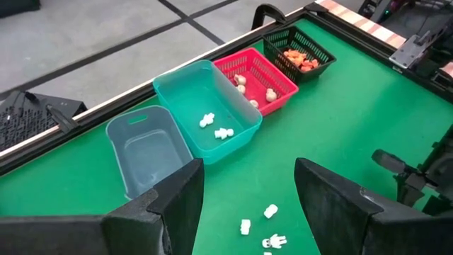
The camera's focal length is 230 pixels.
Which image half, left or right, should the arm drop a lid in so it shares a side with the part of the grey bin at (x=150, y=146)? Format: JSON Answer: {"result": "left"}
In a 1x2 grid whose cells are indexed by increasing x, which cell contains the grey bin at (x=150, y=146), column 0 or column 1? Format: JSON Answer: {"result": "column 0"}
